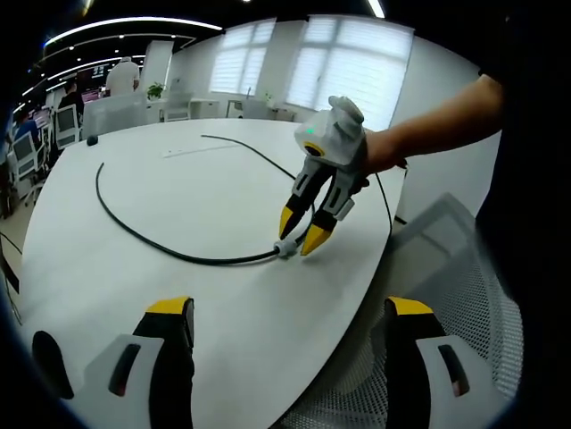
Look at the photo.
Prompt: Say whether pixel (210, 132) is located less than 0.56 metres from the camera that shot this.
Response: no

Prompt: How far away does pixel (235, 96) sit from the point where this was shot?
Response: 3.362 metres

Prompt: Which one's nearer, pixel (335, 334) or pixel (368, 223)?
Response: pixel (335, 334)

Prompt: Does pixel (355, 79) sit beyond the 4 metres mark from the camera?
Response: no

Prompt: In this picture, how far from the camera is pixel (297, 93)?
Response: 2.602 metres

